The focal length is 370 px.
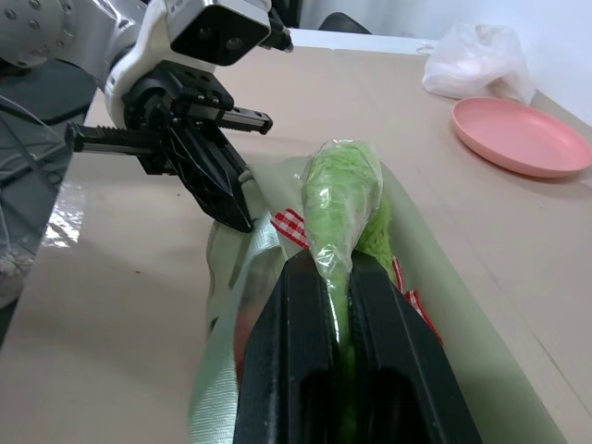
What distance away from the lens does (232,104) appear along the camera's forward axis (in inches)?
8.11

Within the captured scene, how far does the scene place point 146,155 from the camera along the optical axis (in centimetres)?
19.7

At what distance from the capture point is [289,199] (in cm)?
12.2

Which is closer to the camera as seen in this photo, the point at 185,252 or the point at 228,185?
the point at 228,185

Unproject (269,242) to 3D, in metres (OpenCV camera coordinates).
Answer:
(-0.007, 0.007, 0.119)

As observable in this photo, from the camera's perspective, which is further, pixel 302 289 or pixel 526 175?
pixel 526 175

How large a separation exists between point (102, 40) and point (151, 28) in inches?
2.36

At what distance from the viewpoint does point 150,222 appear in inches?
12.75

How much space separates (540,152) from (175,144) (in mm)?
528

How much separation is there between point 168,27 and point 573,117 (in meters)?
0.700

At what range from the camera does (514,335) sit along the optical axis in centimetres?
29.3

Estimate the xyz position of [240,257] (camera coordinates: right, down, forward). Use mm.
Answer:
(-25, 17, 175)

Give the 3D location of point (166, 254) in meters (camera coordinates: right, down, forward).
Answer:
(-0.104, 0.027, 0.301)

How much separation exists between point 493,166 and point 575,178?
11.2 cm

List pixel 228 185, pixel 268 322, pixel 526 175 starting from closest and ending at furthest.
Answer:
1. pixel 268 322
2. pixel 228 185
3. pixel 526 175

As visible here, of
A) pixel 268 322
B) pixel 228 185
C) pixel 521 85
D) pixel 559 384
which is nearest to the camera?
pixel 268 322

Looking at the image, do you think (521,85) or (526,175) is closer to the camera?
(526,175)

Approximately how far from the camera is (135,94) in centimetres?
19.4

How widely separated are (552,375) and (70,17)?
1.339ft

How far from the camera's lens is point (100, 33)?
8.53 inches

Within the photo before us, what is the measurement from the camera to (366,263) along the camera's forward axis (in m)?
0.081

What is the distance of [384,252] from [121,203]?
0.300 meters

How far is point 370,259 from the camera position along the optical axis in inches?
3.28
